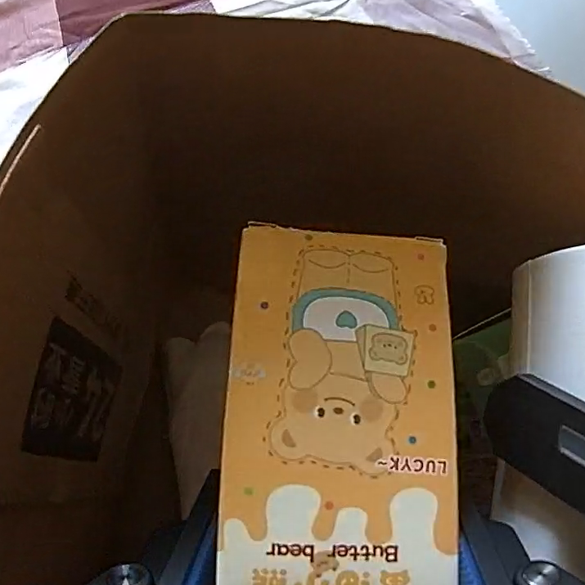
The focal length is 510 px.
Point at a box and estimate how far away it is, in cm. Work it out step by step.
Position in the image: (339, 410)
Edge pixels: (224, 418), (454, 426)
Apparent span = sqrt((454 - 224)^2 + (426 - 418)^2) = 230 px
True span ≈ 4.4 cm
Depth = focal length * true span / apparent span = 510 * 4.4 / 230 = 9.8 cm
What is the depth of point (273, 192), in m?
0.15
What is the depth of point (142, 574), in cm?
7.7
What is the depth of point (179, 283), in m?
0.21
